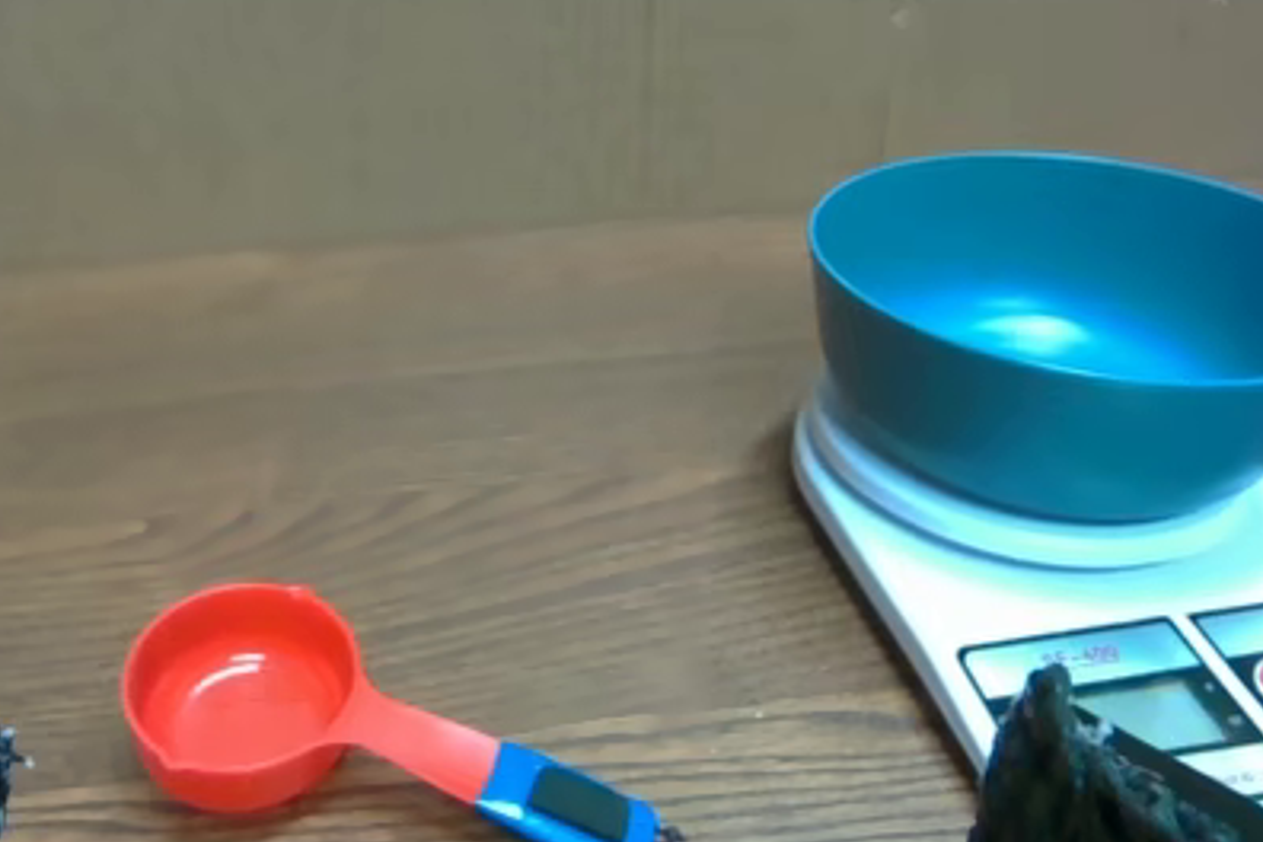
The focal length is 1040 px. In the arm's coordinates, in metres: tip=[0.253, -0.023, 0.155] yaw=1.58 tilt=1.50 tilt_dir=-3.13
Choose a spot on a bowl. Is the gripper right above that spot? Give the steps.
Bowl: pixel (1082, 422)
Where the gripper would land: below the picture
Gap right in the picture ≈ 0.153 m
Gap up in the picture ≈ 0.168 m
Picture right, in the arm's axes = (cos(yaw), sin(yaw)) = (cos(1.58), sin(1.58)) = (-0.009, 1.000)
Picture up, in the arm's axes = (-sin(yaw), cos(yaw)) = (-1.000, -0.009)
Move = gap right · picture right + gap up · picture up = 0.153 · (-0.009, 1.000) + 0.168 · (-1.000, -0.009) = (-0.169, 0.151) m
New position = tip + move = (0.253, -0.023) + (-0.169, 0.151) = (0.084, 0.128) m
Length of the move = √((-0.169)² + 0.151²) = 0.227 m
Lined up (within 0.02 m)? 0.227 ≥ 0.02, so no
